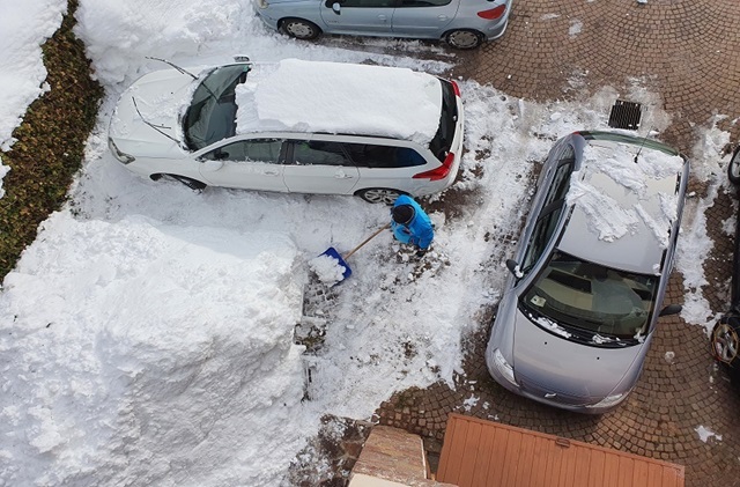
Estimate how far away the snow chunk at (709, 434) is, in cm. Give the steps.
Endpoints: (697, 426), (721, 440)
True size ≈ 36.8 cm
Size in the image = √((721 − 697)² + (440 − 426)²) = 28 px
Focal length ≈ 520 px
Distance from the camera = focal length × true size ÷ size in the image = 520 × 36.8 ÷ 28 = 683.4 cm
